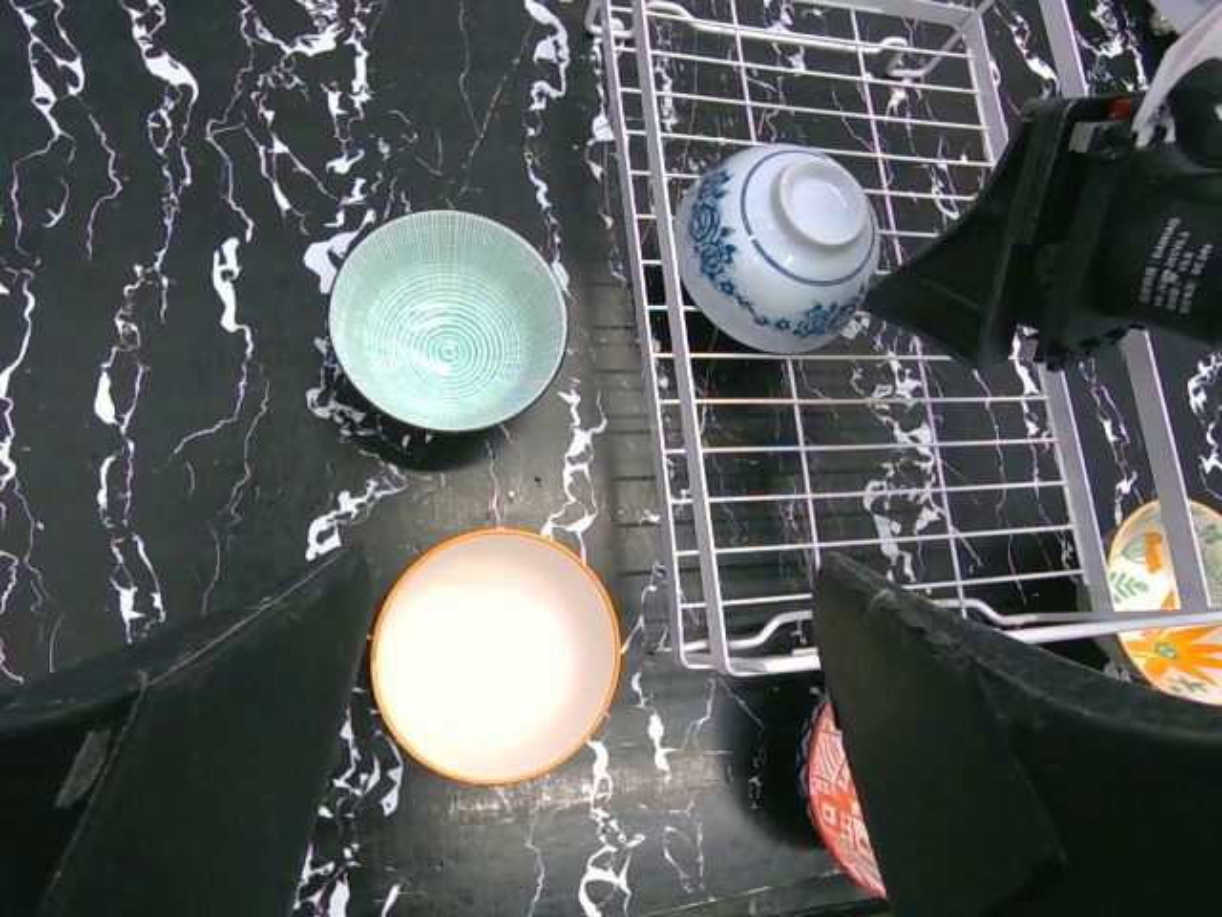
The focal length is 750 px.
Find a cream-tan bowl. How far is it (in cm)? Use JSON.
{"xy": [493, 660], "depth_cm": 36.4}
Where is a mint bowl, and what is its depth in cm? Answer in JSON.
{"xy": [447, 319], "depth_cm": 39.4}
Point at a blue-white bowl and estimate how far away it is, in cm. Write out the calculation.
Pixel: (774, 230)
Opposite edges: (729, 333), (819, 154)
Size in the image = √((819 - 729)² + (333 - 154)²) = 200 px
Actual size ≈ 9.8 cm
Distance from the camera = focal length × actual size / size in the image = 750 × 9.8 / 200 = 36.8 cm
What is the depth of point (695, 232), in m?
0.385
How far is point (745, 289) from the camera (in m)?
0.376
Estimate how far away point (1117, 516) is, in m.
0.500
